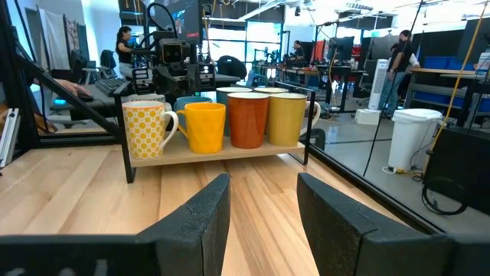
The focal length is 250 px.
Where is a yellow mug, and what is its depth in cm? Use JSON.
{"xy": [204, 114], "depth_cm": 50.3}
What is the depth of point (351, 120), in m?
4.544
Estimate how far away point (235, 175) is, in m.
0.546
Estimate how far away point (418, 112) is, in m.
2.617
